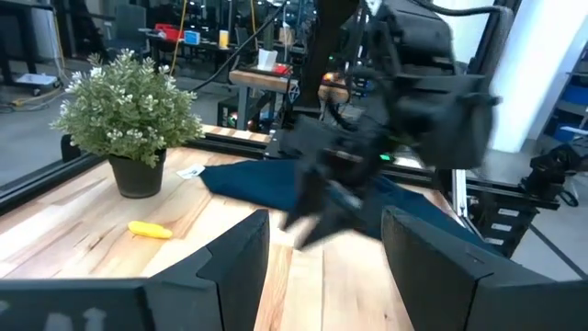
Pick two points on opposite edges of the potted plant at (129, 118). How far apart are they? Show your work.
Physical size ≈ 15.8 cm
Edges: (95, 153), (171, 76)
Size in the image = √((171 - 95)² + (153 - 76)²) = 108 px
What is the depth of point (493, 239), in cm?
75.2
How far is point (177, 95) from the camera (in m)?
0.45
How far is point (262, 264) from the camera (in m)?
0.09
